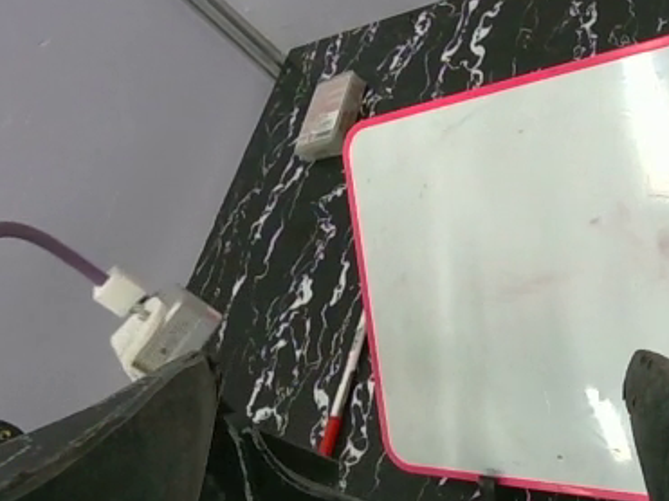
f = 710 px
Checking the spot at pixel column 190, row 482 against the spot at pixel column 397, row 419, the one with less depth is the spot at pixel column 190, row 482.
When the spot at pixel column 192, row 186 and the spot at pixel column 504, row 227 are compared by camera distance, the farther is the spot at pixel column 192, row 186.
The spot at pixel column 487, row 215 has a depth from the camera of forty-eight centimetres.
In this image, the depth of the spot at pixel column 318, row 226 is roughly eighty-four centimetres.
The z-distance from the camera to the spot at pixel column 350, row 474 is sixty-two centimetres.
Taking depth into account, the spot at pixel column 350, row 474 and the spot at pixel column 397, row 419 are ten centimetres apart.
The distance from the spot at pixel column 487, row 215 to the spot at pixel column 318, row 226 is thirty-eight centimetres.
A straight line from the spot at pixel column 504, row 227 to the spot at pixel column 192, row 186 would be sixty-four centimetres long.
